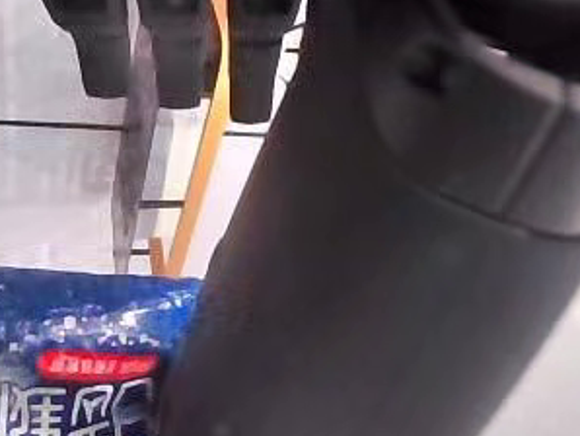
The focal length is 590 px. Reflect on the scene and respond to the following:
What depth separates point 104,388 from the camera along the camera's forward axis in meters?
0.104

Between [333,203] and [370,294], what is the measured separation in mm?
10

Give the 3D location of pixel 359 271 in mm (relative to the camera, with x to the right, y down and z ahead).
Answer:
(7, 5, 63)

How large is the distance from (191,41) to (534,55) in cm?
9.3

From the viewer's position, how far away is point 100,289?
0.109 meters

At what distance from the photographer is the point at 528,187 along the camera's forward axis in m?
0.053

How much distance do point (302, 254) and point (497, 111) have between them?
0.090ft

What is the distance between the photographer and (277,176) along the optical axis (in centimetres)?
6.8

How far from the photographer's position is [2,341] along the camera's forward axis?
0.099 meters

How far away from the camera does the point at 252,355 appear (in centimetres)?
7.9

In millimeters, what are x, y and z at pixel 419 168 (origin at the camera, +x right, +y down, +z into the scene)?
(12, -5, 54)

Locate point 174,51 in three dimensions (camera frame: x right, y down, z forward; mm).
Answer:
(-28, -40, 134)

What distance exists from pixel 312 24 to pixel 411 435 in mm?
52

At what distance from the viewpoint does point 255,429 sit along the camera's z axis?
0.275 ft

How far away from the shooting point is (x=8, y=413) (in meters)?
0.099

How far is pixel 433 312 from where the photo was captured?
0.063m
